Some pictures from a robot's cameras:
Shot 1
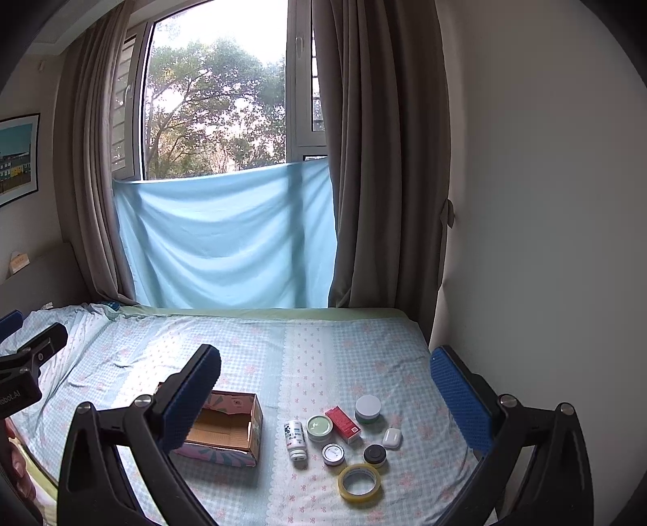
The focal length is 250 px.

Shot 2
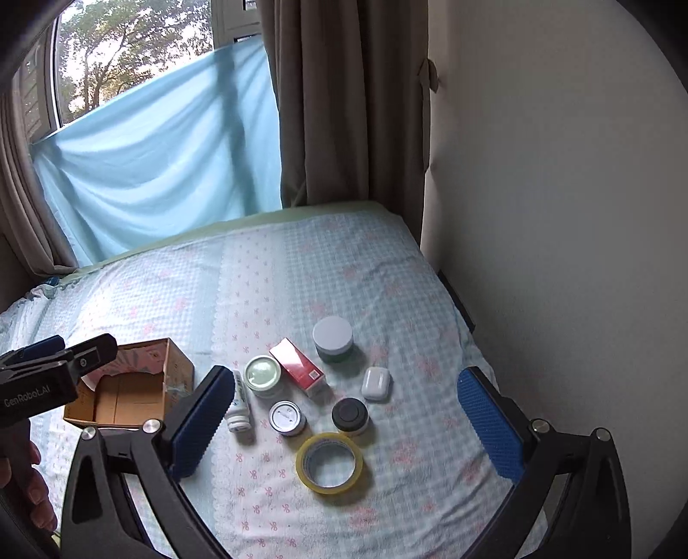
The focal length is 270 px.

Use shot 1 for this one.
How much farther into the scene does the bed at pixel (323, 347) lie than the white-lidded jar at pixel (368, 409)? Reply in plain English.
It's 29.2 cm farther away.

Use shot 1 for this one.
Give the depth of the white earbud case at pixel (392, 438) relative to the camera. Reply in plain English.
Estimated at 51.3 cm.

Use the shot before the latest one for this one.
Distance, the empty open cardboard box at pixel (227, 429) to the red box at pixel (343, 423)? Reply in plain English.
32.1 cm

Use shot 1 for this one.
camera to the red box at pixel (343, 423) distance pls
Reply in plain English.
55.2 cm.

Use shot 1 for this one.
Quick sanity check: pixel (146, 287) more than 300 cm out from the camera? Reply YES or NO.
NO

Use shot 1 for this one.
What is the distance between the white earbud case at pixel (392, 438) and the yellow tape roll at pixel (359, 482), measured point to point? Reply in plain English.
Just about 14.5 cm.

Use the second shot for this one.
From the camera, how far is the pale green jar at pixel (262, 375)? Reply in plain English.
The depth is 40.9 cm.

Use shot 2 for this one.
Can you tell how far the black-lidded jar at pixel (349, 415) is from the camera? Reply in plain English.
35.2 cm or so.

